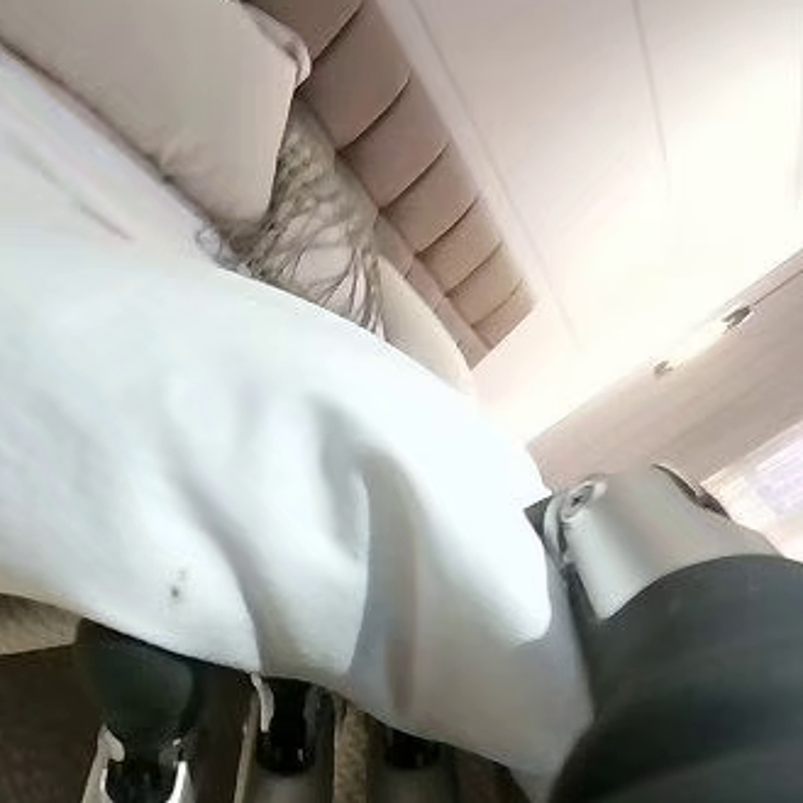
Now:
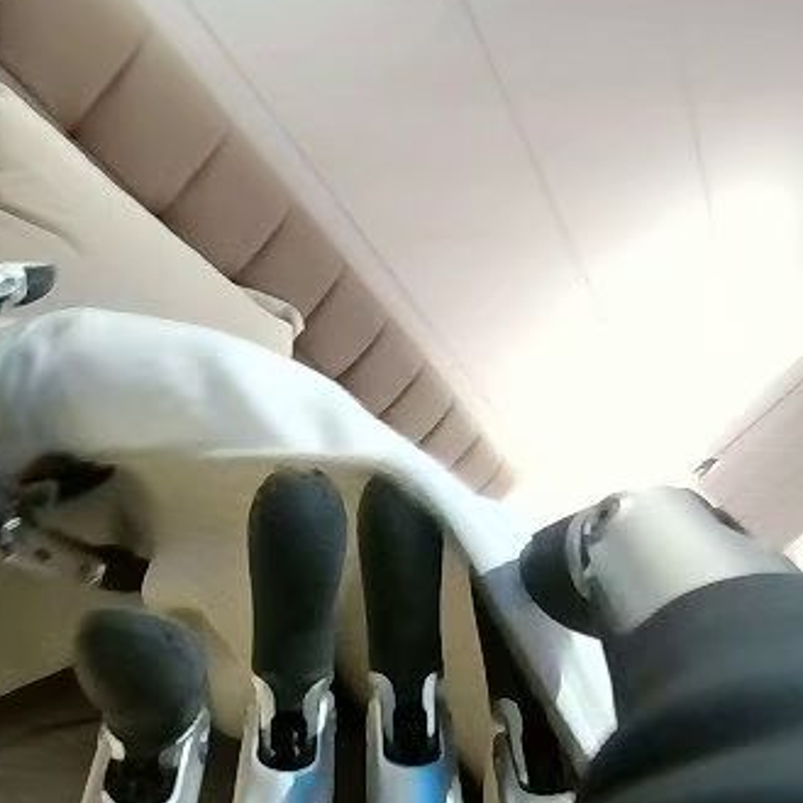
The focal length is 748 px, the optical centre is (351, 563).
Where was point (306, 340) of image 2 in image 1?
[312, 89]
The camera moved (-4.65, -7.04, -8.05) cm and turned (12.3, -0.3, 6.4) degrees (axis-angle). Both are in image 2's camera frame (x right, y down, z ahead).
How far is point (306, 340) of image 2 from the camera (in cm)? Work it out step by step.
Same point in image 1: (312, 89)
Lens distortion: small
Without the rotation = (312, 89) rotated by (-12.3, 0.3, -6.4) degrees = (281, 296)
Disparity in y = 296 - 340 = -44 px
Pixels from centre = 296 - 563 = -267 px
Depth = (focal length · move down - pixels from centre · move ahead) / disparity = (748 · (-7.04) - (-267) · (-8.05)) / (-44) = (-5265.92 - 2149.35) / (-44) = -7415.27 / (-44) = 168.5 cm
